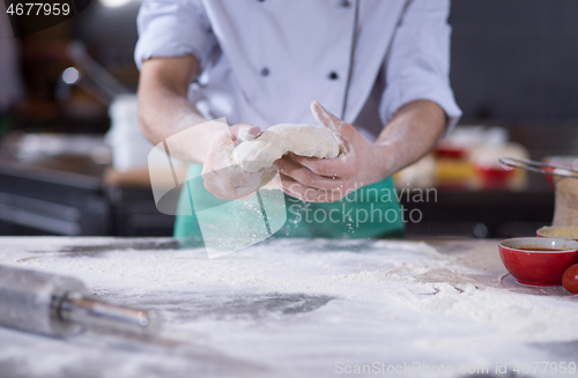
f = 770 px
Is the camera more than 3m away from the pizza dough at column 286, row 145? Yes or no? No.
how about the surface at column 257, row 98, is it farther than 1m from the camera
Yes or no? Yes.
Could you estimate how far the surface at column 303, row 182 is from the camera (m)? Depth: 1.29m.
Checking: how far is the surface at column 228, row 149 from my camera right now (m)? It's about 1.21m away.
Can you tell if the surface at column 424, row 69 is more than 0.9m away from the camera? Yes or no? Yes.
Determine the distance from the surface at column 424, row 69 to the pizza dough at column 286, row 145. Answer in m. I get 0.46m.
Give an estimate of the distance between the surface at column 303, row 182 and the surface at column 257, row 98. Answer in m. 0.32m
